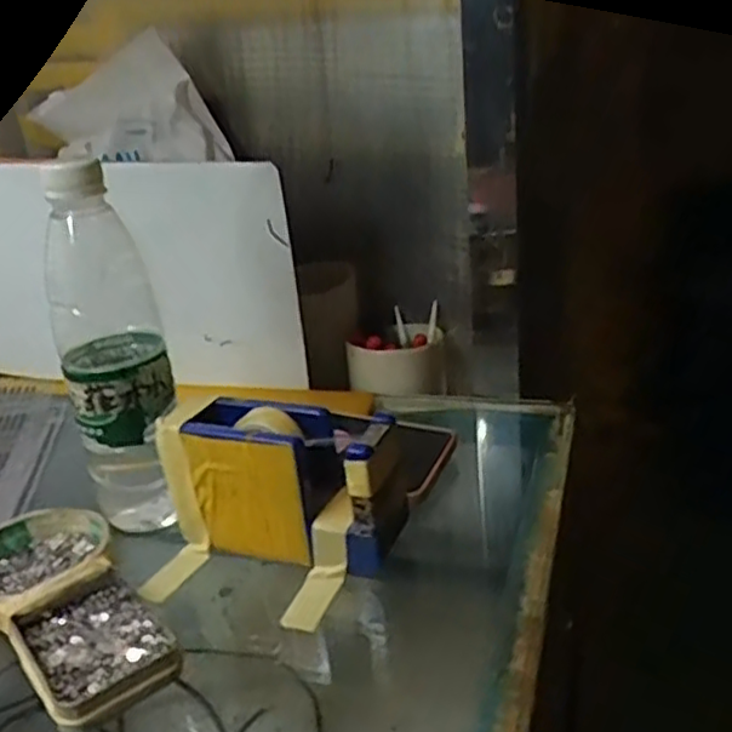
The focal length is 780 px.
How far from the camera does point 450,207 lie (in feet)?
2.103

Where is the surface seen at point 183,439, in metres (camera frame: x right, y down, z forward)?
(-0.103, 0.041, 0.438)

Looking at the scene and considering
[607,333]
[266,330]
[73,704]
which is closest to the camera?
[73,704]

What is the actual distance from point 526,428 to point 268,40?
39.2cm

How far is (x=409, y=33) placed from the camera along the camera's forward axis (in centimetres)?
61.7

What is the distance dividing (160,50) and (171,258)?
18.7 cm

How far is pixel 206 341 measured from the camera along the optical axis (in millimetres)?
664

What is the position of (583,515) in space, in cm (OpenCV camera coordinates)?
(38.5, 26.5, 137.8)

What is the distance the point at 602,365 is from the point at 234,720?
0.791m

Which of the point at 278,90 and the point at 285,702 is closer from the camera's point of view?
the point at 285,702

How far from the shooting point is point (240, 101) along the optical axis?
0.714 metres

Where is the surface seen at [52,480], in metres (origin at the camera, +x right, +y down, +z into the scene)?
(-0.233, 0.085, 0.578)

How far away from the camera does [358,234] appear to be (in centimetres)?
71.5

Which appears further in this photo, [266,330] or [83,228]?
[266,330]

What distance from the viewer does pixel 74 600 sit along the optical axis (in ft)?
1.403

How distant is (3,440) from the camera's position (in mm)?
638

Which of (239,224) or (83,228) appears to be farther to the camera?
(239,224)

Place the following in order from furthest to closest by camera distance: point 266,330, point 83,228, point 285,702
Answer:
point 266,330 > point 285,702 > point 83,228

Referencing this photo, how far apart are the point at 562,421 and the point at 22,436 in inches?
17.05

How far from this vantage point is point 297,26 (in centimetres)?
65.3

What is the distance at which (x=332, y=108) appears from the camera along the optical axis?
0.677 meters

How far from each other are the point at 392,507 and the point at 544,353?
2.451 ft

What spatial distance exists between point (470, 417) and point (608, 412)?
2.166 ft
